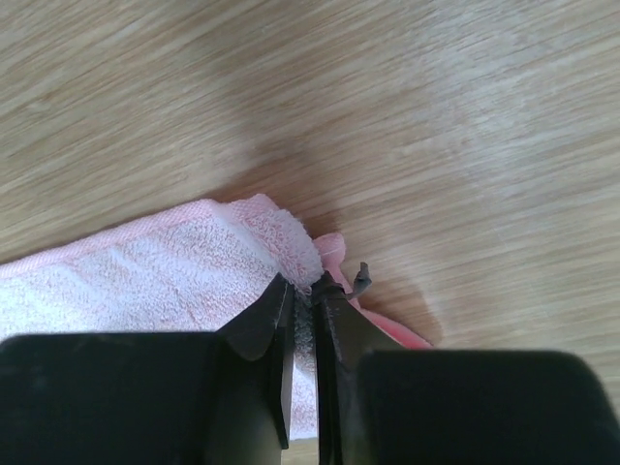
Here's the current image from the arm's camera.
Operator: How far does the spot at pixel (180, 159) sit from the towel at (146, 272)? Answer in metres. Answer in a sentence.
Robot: A straight line from the towel at (146, 272) to the spot at pixel (180, 159) would be 0.057m long.
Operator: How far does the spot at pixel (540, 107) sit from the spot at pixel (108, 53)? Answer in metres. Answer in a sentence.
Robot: A straight line from the spot at pixel (108, 53) to the spot at pixel (540, 107) would be 0.137m long.
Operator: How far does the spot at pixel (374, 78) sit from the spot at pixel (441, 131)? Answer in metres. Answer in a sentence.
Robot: A straight line from the spot at pixel (441, 131) to the spot at pixel (374, 78) would be 0.028m long.
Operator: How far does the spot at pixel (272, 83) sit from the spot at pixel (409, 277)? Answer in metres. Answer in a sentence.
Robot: A straight line from the spot at pixel (409, 277) to the spot at pixel (272, 83) would be 0.091m long.
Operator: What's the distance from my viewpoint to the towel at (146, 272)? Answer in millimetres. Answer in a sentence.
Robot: From the viewpoint of this photo, the towel at (146, 272) is 164mm away.
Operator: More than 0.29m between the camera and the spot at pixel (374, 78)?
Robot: no
